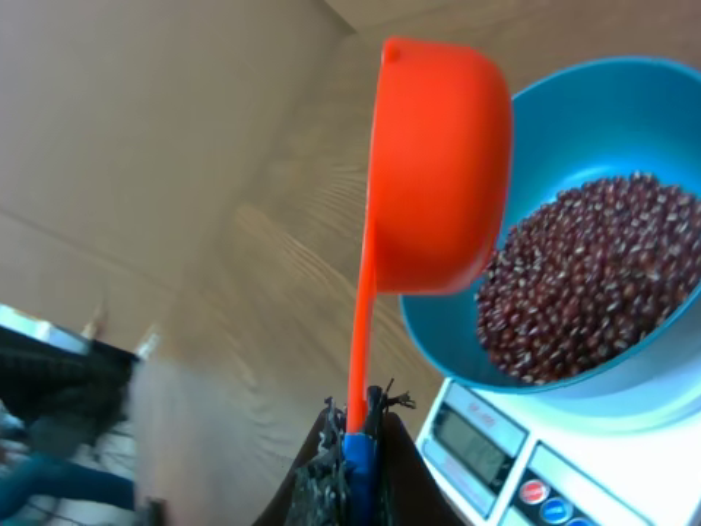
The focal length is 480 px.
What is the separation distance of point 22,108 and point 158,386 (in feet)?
1.591

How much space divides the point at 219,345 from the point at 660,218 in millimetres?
588

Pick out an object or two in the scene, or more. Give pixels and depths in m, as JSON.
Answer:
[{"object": "bowl", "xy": [669, 117], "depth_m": 0.209}, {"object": "scoop", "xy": [435, 162], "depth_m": 0.097}]

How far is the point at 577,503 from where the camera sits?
0.222 m

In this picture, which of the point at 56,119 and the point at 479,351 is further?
the point at 56,119

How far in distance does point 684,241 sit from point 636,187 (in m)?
0.046

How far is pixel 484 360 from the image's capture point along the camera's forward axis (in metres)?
0.243

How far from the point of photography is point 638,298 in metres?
0.207

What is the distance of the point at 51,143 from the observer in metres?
0.784

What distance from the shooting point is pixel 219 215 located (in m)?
0.934

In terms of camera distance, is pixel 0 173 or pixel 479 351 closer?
pixel 479 351

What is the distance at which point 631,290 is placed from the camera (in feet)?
0.690

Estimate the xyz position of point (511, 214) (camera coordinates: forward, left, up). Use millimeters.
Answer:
(295, -102, 31)

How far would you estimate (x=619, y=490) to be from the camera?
209 millimetres

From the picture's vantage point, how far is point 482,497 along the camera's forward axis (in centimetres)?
26.4

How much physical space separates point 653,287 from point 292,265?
0.466 metres

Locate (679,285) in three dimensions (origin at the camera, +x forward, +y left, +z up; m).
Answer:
(0.200, -0.144, -0.010)

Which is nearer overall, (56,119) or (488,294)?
(488,294)
